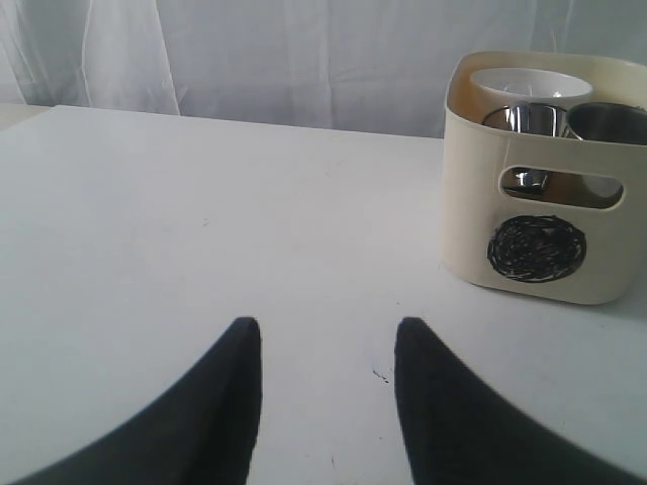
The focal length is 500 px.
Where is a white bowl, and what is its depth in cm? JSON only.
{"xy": [499, 86], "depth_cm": 57.3}
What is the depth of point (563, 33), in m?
0.727
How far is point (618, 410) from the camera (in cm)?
34.0
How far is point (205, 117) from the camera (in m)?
0.876
